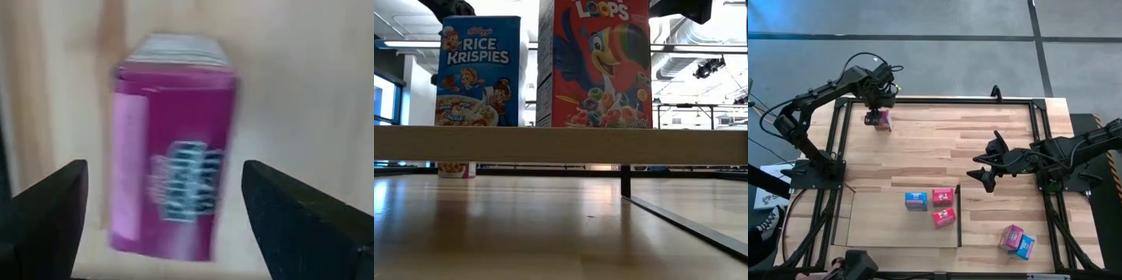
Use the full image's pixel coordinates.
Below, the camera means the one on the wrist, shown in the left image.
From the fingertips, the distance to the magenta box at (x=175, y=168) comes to 0.4 cm.
